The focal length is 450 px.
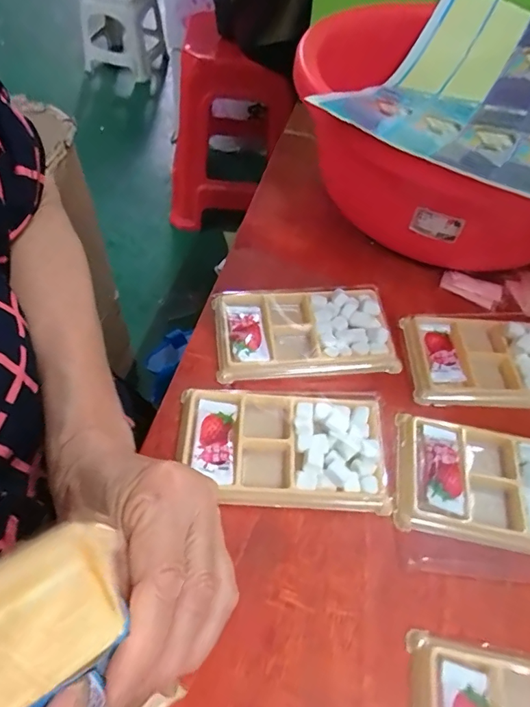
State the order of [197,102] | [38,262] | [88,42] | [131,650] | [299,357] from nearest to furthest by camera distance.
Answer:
[131,650] → [38,262] → [299,357] → [197,102] → [88,42]

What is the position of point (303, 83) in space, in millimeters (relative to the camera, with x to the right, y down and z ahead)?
(30, -215, 364)

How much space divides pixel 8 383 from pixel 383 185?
27.0 cm

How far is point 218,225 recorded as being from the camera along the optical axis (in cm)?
135.1

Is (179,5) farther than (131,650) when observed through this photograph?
Yes

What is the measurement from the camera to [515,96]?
0.375m

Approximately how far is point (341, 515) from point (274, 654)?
0.083 m

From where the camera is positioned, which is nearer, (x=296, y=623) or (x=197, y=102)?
(x=296, y=623)

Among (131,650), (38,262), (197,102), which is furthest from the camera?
(197,102)

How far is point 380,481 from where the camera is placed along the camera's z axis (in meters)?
0.279

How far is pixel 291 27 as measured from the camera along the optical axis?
0.955 metres

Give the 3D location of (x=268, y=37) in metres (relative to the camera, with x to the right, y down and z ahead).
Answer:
(0.009, -0.717, 1.037)

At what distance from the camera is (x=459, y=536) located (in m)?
0.272

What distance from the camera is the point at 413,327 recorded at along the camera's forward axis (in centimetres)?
35.5

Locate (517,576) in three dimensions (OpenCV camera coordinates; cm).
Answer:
(14.8, 13.1, 26.4)

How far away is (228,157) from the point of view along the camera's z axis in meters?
1.605

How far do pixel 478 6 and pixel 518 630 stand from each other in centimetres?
55.4

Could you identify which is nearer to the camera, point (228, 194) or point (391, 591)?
point (391, 591)

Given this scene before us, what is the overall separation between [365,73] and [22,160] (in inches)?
16.25

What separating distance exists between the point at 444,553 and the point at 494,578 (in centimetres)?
3.0

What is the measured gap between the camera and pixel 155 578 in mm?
163

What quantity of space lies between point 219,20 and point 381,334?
113.2 centimetres

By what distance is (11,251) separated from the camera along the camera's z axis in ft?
0.873
